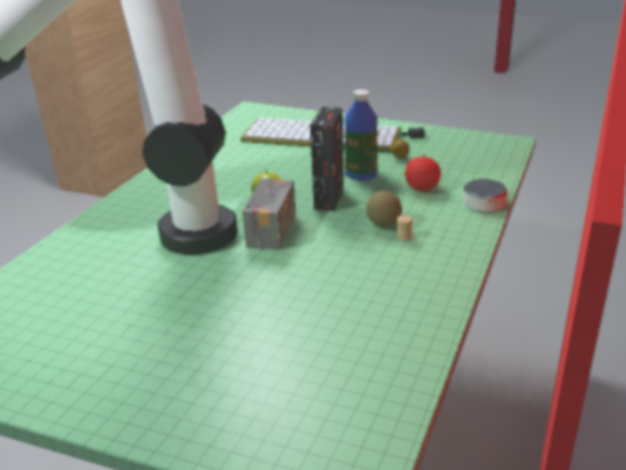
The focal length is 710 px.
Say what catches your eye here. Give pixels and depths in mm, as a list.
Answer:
- bottle (361, 139): 1420 mm
- can (484, 195): 1312 mm
- box (327, 158): 1299 mm
- ball (384, 208): 1249 mm

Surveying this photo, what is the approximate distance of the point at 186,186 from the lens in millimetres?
1197

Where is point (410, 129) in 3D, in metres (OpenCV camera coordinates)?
(0.229, -0.247, 1.648)

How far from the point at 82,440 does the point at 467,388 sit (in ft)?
4.060

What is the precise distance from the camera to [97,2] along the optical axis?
8.944 feet

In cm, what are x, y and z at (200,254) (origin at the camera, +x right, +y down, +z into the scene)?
(-19.1, 3.4, 123.2)

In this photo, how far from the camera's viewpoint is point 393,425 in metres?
0.862

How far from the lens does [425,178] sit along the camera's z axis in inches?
53.94

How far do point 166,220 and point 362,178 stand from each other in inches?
16.46

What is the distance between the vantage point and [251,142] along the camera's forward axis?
165.6 centimetres

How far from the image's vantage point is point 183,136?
113.1 centimetres

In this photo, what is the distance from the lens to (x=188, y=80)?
3.696ft

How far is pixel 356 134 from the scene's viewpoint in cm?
141.7

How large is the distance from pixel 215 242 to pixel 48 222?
1781mm
